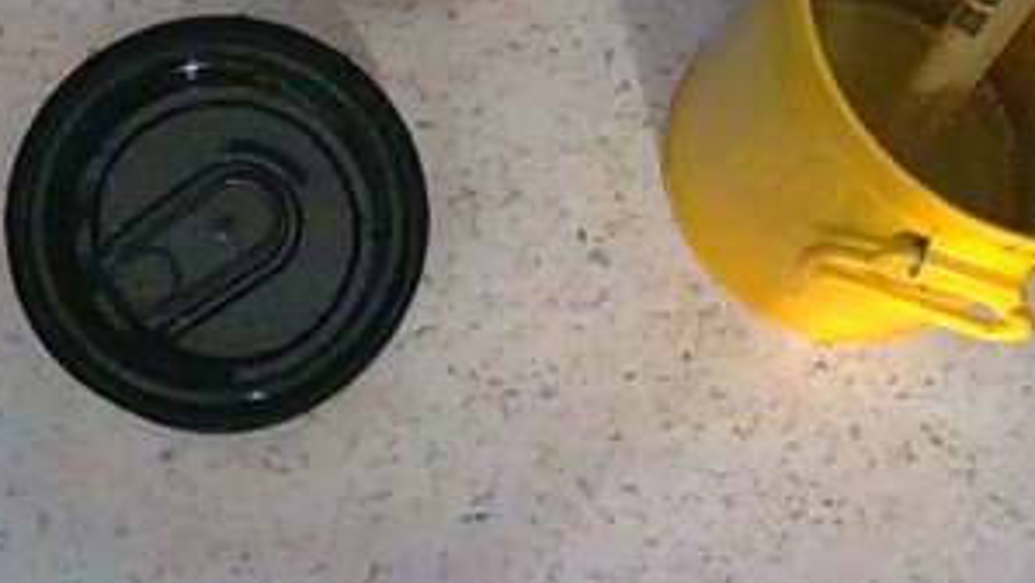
Input: To place the round black plastic lid at the horizontal centre of the image, should we move it left or right?
Options: left | right
Output: right
Input: Does the round black plastic lid measure over 4.7 centimeters across?
Options: Yes | No
Output: Yes
